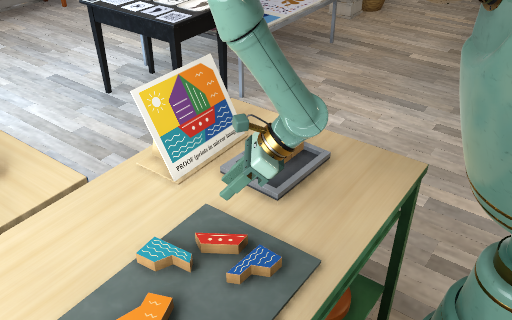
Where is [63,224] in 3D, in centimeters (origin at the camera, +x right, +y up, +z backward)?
(-38.9, -13.0, -97.2)

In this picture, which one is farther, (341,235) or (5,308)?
(341,235)

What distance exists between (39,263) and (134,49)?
333.9cm

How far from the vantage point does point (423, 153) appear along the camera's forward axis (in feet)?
8.758

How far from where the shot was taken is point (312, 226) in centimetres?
96.4

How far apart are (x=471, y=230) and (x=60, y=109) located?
251.3 centimetres

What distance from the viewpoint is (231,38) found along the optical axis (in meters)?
0.722

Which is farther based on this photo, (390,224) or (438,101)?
(438,101)

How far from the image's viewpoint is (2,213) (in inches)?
39.40

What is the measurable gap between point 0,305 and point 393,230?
5.598ft

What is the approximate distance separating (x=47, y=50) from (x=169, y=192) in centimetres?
342.6

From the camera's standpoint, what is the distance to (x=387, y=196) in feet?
3.423

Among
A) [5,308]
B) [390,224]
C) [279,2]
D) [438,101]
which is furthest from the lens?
[279,2]

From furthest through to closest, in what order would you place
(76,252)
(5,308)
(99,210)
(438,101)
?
(438,101), (99,210), (76,252), (5,308)

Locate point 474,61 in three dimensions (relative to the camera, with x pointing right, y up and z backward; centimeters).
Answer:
(30.6, 13.8, -67.3)

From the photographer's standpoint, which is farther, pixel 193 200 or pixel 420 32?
pixel 420 32

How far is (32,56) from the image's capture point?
12.657ft

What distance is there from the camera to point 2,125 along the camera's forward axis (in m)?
2.943

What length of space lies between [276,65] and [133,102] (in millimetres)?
2582

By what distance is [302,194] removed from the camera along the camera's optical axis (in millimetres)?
1050

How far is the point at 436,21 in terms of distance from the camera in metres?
4.540

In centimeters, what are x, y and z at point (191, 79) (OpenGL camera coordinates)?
(-15.3, 19.1, -114.3)

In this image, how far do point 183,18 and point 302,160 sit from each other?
1767 millimetres
